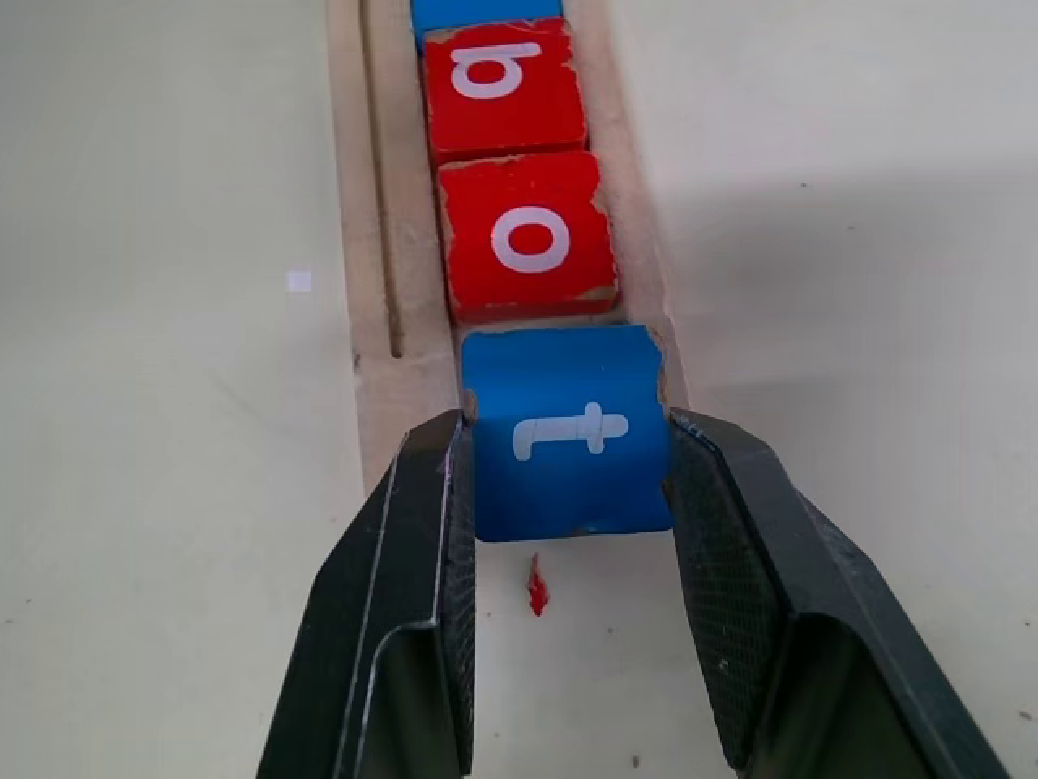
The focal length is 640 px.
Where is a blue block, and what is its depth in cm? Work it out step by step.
Position in the image: (571, 434)
Endpoints: (559, 329), (574, 533)
Apparent span = sqrt((574 - 559)^2 + (533 - 329)^2) = 205 px
Actual span ≈ 3.2 cm
Depth = focal length * actual span / apparent span = 640 * 3.2 / 205 = 10.0 cm
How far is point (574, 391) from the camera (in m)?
0.10
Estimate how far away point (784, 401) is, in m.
0.12
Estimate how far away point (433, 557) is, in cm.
6.5
